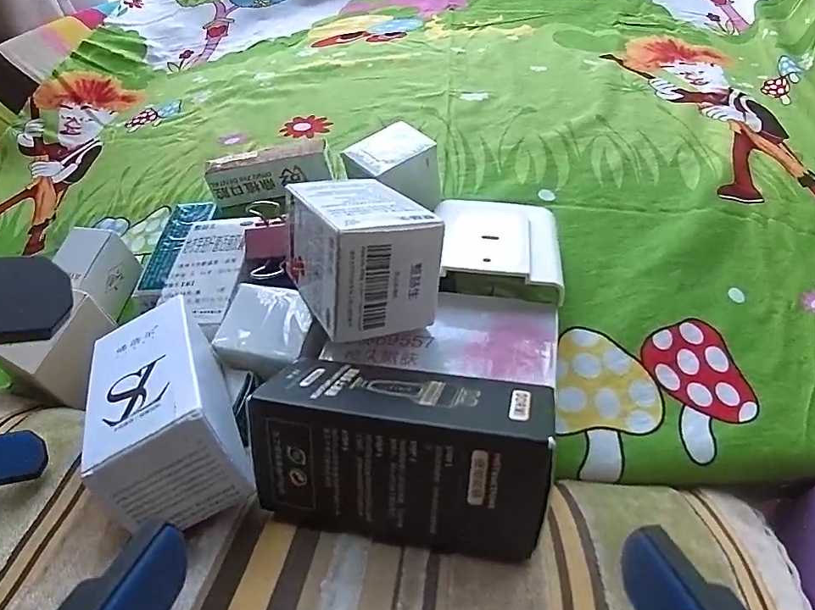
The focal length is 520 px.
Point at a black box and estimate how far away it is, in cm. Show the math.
Location: (440, 462)
Edge pixels: (251, 436), (552, 477)
Span in pixels = √((552 − 251)² + (477 − 436)²) = 304 px
True span ≈ 8.2 cm
Depth = focal length × true span / span in pixels = 520 × 8.2 / 304 = 14.0 cm
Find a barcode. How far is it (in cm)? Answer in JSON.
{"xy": [375, 256], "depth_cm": 16.4}
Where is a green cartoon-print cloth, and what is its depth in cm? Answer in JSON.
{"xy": [770, 313], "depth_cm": 22.3}
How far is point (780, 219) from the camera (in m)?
0.255
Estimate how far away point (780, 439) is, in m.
0.190
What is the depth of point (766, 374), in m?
0.207
